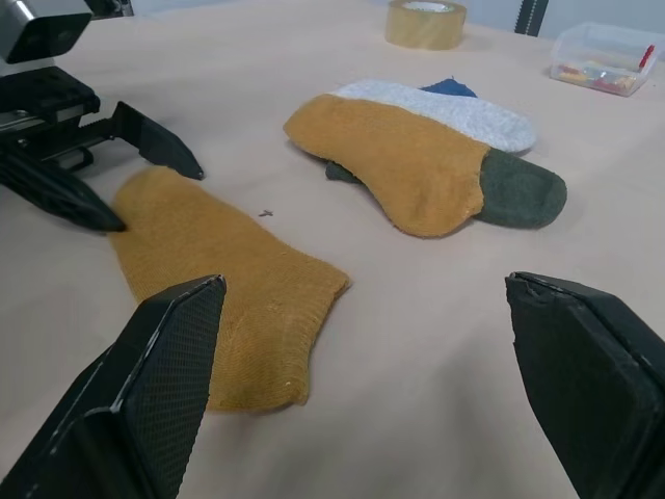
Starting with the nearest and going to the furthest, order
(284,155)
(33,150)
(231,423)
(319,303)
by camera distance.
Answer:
1. (231,423)
2. (319,303)
3. (33,150)
4. (284,155)

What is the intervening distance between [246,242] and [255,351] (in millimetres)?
69

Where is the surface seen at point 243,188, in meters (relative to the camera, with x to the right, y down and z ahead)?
(-0.055, -0.039, 0.265)

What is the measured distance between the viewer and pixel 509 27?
2.631 feet

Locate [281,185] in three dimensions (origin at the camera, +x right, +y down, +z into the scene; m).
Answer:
(-0.031, -0.042, 0.268)

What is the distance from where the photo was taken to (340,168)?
0.271 metres

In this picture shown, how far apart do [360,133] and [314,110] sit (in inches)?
1.76

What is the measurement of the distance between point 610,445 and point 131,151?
12.40 inches

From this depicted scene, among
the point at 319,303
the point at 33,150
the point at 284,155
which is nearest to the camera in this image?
the point at 319,303

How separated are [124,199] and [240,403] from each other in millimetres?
150

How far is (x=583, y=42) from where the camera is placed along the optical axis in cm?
47.9

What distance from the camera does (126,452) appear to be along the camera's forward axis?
0.058 meters

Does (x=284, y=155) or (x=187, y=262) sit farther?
(x=284, y=155)

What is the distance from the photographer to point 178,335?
7.3 cm

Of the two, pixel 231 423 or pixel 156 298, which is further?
pixel 231 423

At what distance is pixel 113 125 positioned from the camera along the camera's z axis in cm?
27.6

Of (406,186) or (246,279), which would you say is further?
(406,186)

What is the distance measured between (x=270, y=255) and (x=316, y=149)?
4.14 inches

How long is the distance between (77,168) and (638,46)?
0.579 meters

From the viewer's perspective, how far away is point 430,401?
153mm

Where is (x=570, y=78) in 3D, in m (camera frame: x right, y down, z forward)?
(0.267, -0.189, 0.448)

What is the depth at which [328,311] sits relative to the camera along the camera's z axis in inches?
7.33

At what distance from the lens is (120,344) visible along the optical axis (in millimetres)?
67
